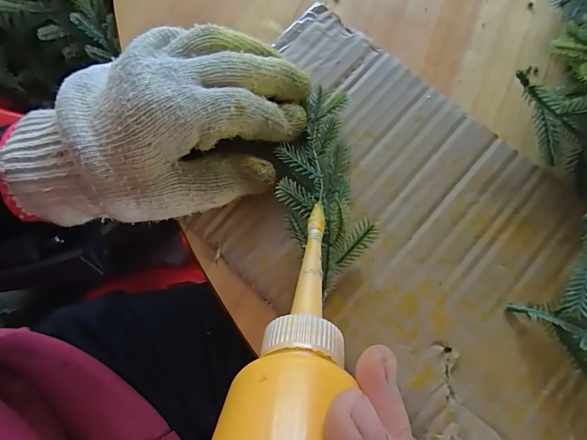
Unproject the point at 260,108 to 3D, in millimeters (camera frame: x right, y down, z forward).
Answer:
(-18, -60, 203)

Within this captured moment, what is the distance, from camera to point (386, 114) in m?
0.240

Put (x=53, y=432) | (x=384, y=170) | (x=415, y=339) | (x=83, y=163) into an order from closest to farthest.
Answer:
1. (x=83, y=163)
2. (x=415, y=339)
3. (x=384, y=170)
4. (x=53, y=432)

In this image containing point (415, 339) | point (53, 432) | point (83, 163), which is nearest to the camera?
point (83, 163)

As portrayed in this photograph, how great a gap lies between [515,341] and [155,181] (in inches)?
8.37

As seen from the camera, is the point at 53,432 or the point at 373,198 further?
the point at 53,432

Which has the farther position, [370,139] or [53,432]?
[53,432]

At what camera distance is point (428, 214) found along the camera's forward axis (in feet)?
0.740

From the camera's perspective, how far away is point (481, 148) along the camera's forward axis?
0.768ft

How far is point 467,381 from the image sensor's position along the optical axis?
205mm

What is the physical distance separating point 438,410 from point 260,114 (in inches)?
7.22

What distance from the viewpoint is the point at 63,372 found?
0.310 meters

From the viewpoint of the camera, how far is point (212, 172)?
205 millimetres

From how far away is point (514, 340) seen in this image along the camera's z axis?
20.7 cm

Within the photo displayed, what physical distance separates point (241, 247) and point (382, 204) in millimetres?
89

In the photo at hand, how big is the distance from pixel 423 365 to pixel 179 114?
0.604 feet

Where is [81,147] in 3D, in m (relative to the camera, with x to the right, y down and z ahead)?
(-0.106, -0.036, 0.188)

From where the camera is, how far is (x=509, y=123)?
0.808ft

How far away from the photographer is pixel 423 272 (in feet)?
0.717

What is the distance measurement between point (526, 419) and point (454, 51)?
9.00 inches

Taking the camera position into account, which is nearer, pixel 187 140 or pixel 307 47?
pixel 187 140

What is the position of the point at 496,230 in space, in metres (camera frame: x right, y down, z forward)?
(0.120, 0.006, 0.223)
